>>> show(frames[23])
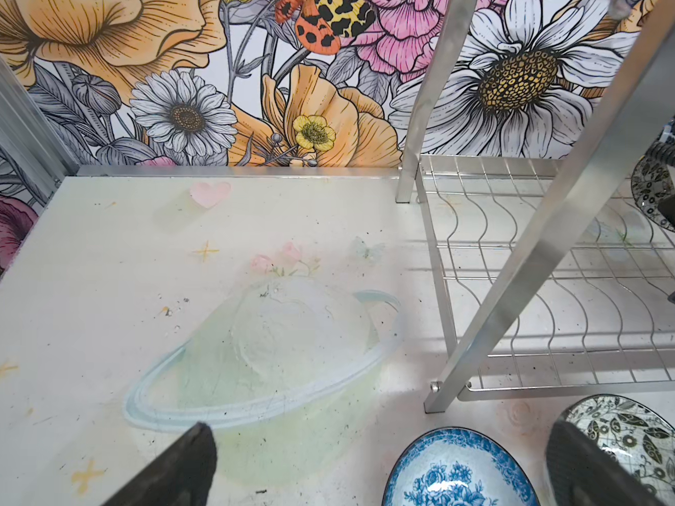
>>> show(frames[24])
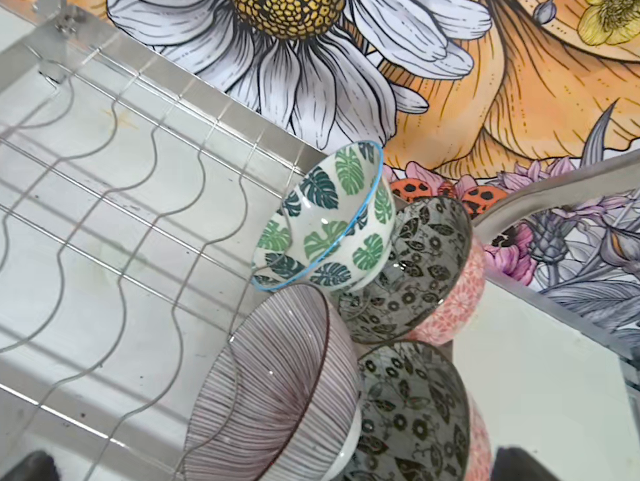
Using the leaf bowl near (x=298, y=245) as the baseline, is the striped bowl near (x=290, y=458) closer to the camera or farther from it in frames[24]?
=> closer
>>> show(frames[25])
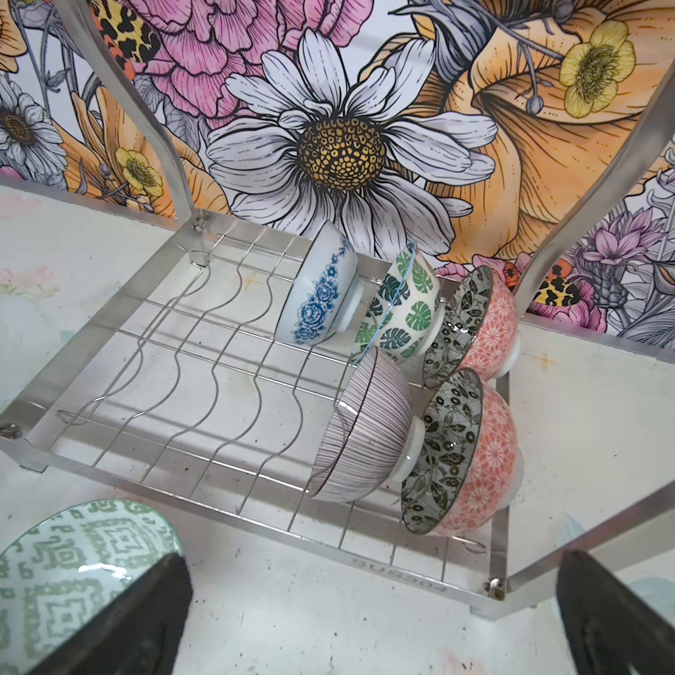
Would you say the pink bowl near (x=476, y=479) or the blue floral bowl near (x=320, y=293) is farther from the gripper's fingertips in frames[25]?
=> the blue floral bowl
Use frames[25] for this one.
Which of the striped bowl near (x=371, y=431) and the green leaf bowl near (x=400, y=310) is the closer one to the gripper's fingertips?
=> the striped bowl
